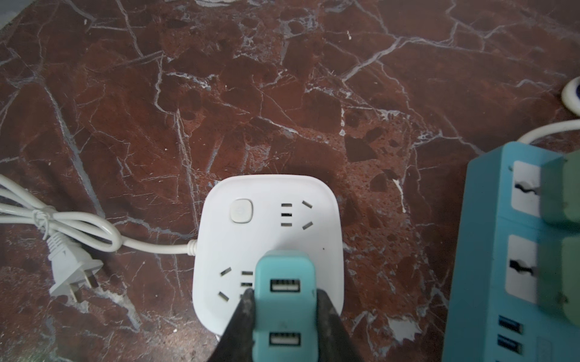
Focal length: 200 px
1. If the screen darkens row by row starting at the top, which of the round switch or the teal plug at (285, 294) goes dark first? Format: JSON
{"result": "the round switch"}
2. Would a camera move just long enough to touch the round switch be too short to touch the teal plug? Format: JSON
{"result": "no"}
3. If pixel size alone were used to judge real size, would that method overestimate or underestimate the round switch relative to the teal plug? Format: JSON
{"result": "underestimate"}
